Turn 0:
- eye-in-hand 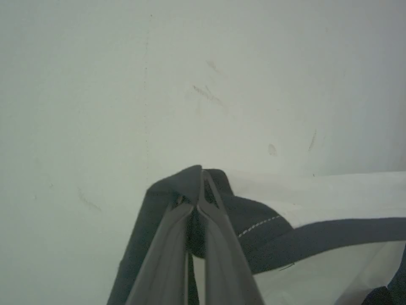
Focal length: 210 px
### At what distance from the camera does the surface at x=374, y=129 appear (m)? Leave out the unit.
0.272

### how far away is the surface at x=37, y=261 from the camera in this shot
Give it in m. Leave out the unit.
0.193

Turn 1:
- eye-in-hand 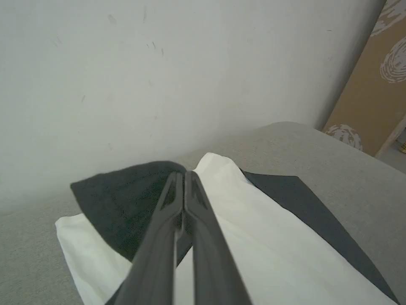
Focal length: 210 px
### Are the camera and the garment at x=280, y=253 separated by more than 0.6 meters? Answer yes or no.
no

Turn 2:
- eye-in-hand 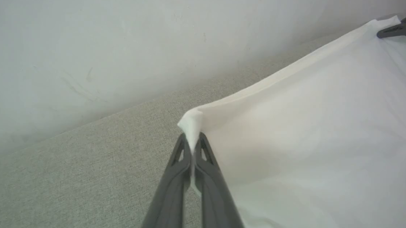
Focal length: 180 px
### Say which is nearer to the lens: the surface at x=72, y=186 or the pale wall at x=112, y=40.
surface at x=72, y=186

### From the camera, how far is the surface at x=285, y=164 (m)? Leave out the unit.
0.192

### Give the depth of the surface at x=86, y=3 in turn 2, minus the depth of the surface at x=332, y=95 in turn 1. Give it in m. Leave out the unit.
-0.807

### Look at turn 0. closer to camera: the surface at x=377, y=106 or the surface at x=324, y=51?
surface at x=324, y=51

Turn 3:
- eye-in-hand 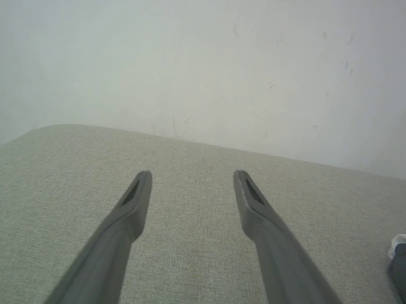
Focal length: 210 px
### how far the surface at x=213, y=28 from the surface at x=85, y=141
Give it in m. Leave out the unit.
0.371

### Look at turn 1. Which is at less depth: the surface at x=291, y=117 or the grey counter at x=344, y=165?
grey counter at x=344, y=165

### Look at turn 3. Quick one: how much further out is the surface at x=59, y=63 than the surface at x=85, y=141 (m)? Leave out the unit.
0.140

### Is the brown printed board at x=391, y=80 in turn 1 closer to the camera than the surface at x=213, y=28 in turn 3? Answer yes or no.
no

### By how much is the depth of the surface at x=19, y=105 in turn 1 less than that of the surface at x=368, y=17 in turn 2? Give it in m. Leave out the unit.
0.152

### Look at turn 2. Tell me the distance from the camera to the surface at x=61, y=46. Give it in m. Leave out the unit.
0.258

